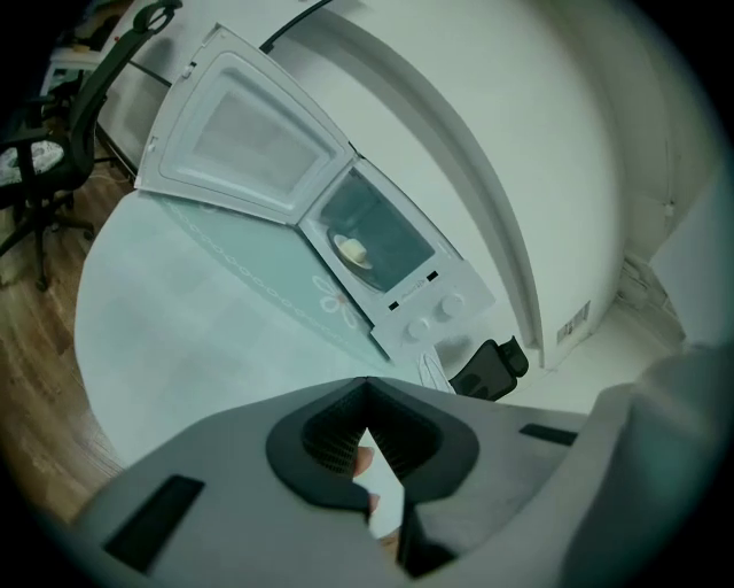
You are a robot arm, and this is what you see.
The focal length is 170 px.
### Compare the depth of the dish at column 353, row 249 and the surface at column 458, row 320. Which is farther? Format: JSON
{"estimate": "dish at column 353, row 249"}

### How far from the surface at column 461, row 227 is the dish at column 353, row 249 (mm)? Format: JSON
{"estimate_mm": 764}

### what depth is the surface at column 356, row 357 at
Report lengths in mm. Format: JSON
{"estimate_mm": 308}

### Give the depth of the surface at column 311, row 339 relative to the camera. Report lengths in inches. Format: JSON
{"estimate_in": 10.1}

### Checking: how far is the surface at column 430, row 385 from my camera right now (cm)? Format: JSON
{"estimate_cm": 46.0}

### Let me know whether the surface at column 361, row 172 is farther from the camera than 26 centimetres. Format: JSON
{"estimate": true}

